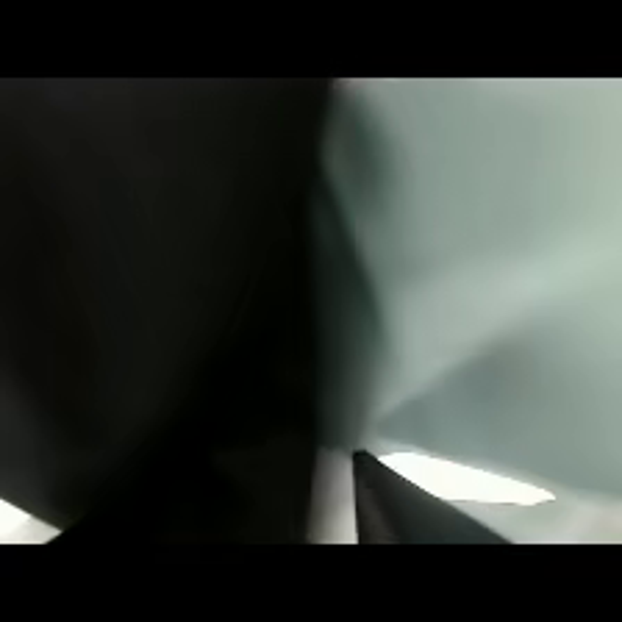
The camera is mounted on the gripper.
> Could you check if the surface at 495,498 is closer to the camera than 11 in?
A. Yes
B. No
A
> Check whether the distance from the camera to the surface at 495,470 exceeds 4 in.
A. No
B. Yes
B
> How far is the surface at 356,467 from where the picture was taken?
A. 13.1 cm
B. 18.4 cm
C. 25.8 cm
B
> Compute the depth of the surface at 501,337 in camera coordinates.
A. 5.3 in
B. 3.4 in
A
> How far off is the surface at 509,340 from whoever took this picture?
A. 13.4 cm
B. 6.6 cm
A
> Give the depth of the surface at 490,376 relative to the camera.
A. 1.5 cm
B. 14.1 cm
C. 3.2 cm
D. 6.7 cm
B
